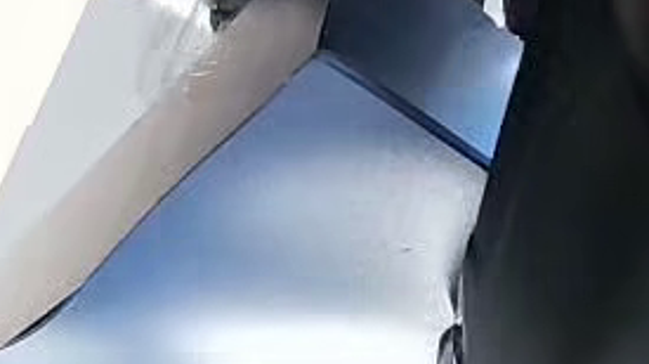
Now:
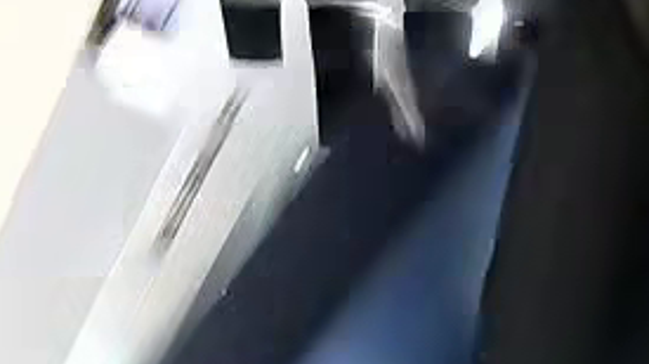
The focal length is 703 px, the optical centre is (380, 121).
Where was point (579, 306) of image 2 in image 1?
on the gripper
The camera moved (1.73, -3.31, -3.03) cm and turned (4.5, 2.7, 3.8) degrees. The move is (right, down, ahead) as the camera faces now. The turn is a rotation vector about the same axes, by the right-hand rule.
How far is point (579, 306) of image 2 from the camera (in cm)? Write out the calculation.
Match in image 1: it moves with the camera, so can't triangulate
Estimated depth ~ 5.3 cm
